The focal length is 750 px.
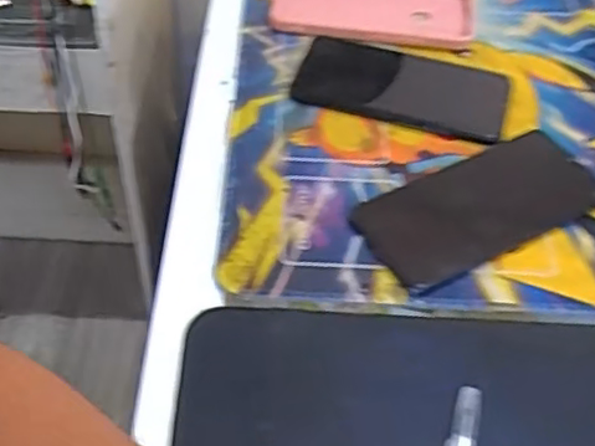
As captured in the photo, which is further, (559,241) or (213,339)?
(559,241)

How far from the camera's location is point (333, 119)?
54.2 cm

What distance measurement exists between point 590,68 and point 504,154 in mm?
132

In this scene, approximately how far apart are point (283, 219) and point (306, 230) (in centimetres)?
1.6

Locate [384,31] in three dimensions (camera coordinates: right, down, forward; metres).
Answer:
(0.069, -0.152, 0.600)

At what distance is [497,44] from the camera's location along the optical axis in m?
0.609

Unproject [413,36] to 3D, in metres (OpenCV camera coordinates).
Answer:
(0.091, -0.148, 0.601)

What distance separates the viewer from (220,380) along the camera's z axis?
40.1 centimetres

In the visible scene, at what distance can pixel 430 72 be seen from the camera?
22.71 inches

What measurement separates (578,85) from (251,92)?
247 mm

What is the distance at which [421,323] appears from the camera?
43.8 cm

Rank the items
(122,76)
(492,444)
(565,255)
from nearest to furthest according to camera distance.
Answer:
1. (492,444)
2. (565,255)
3. (122,76)

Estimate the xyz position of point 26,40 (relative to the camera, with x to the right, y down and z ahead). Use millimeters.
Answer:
(-369, -248, 1000)

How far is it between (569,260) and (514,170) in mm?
72

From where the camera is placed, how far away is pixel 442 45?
59.5 centimetres

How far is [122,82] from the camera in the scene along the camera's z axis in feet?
3.378

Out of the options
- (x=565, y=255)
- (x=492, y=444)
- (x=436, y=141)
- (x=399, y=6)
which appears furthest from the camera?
(x=399, y=6)

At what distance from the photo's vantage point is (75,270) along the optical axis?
173.6 centimetres

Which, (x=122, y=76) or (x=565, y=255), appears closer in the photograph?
(x=565, y=255)

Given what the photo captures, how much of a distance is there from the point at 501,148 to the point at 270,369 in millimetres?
232

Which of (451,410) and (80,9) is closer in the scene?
(451,410)

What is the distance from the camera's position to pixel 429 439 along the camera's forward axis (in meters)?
0.390

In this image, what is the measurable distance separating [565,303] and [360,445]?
0.154 metres
